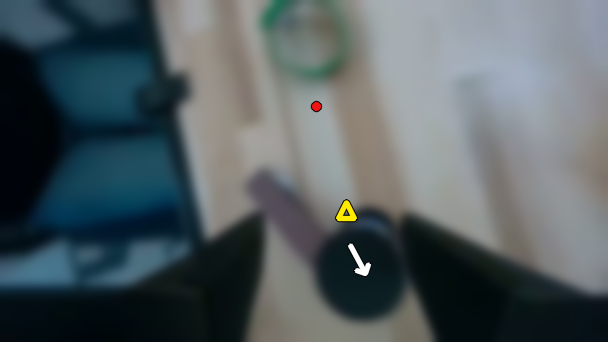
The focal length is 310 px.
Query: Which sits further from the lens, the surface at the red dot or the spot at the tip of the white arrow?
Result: The surface at the red dot.
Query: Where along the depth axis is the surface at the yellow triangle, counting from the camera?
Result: 249 millimetres.
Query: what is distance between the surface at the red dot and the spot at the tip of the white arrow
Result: 153 millimetres.
